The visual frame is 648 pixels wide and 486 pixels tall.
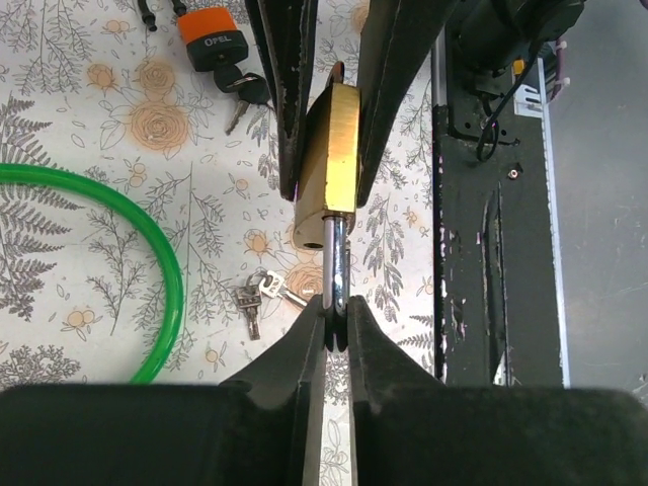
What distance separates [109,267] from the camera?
1.024ft

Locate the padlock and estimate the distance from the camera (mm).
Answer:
(333, 152), 122 mm

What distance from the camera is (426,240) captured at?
1.241 ft

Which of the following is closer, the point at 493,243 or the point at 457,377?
the point at 457,377

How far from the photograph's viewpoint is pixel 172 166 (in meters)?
0.338

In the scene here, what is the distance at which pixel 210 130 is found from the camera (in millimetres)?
351

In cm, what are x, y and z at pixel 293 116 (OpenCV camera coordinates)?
(-0.9, -3.7, 12.9)

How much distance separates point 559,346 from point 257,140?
1.065 feet

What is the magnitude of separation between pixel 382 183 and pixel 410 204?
0.102ft

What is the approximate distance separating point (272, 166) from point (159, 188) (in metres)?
0.088

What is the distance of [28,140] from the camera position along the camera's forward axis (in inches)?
12.47

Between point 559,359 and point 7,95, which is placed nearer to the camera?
point 7,95

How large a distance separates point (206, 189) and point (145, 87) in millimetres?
94

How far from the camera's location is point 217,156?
34.8cm

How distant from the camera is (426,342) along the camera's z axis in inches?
14.12

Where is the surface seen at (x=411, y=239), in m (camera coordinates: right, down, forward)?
(0.076, -0.003, 0.375)

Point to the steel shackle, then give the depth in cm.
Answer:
(336,265), 12.6 cm

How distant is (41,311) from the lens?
296mm

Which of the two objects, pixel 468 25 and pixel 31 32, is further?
pixel 468 25
